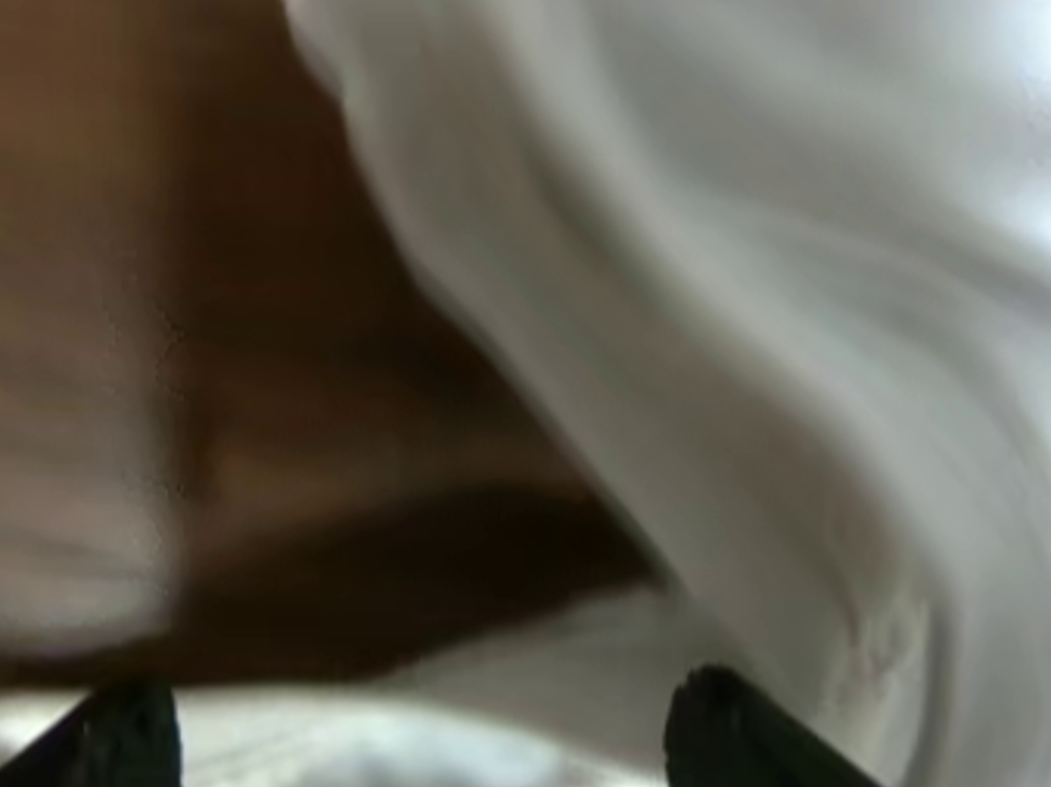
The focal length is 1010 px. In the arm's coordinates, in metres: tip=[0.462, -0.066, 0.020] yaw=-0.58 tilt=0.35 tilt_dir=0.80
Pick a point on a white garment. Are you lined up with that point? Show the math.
White garment: pixel (878, 110)
Where the gripper would land: (403, 615)
Gap right in the picture ≈ 0.055 m
Gap up in the picture ≈ 0.061 m
Picture right, in the arm's axes = (cos(yaw), sin(yaw)) = (cos(-0.58), sin(-0.58)) = (0.836, -0.548)
Picture up, in the arm's axes = (-sin(yaw), cos(yaw)) = (0.548, 0.836)
Move = gap right × picture right + gap up × picture up = 0.055 × (0.836, -0.548) + 0.061 × (0.548, 0.836) = (0.079, 0.021) m
Target = tip + move = (0.462, -0.066) + (0.079, 0.021) = (0.541, -0.045) m
Length of the move = √(0.079² + 0.021²) = 0.082 m
Lined up (within 0.02 m)? 0.082 ≥ 0.02, so no
